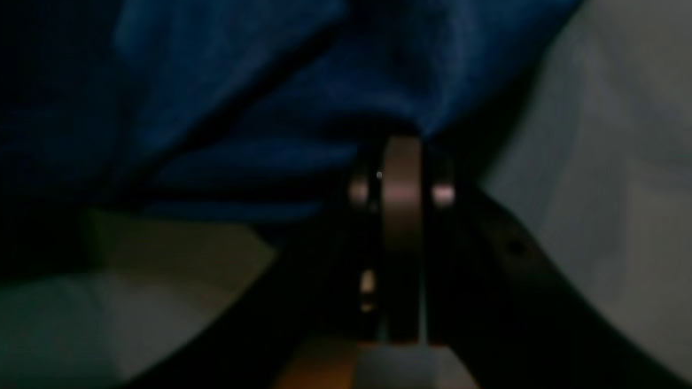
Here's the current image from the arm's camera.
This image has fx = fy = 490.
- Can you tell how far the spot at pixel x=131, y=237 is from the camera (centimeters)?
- I'd estimate 20 cm.
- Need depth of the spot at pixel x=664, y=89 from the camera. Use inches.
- Around 6 in.
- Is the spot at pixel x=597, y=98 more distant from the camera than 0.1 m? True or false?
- true
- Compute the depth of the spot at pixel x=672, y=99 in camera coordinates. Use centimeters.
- Its depth is about 14 cm.
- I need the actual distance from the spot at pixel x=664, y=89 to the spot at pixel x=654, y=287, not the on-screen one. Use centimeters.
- 6 cm or so.
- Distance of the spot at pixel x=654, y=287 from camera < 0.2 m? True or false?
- true
